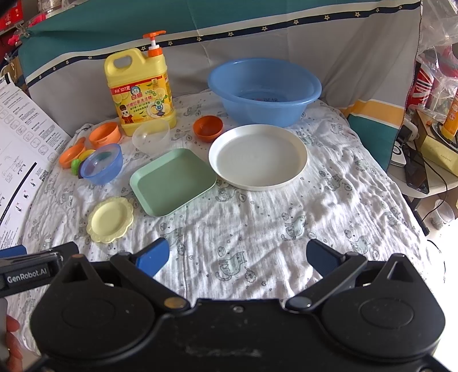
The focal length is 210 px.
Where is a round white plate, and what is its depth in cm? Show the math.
Location: (258, 156)
Endpoints: (208, 157), (309, 157)
Size in the image = 309 − 208 = 101 px
Physical size ≈ 19.2 cm
Distance = focal length × physical size ÷ size in the image = 210 × 19.2 ÷ 101 = 39.9 cm
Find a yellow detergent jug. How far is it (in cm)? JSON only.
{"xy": [140, 91], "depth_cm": 42.0}
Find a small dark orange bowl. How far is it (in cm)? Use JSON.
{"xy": [207, 128], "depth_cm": 46.6}
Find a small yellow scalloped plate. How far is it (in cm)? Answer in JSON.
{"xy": [110, 219], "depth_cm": 32.7}
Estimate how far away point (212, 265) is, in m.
0.28
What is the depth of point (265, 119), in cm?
44.3
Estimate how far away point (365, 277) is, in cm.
7.4
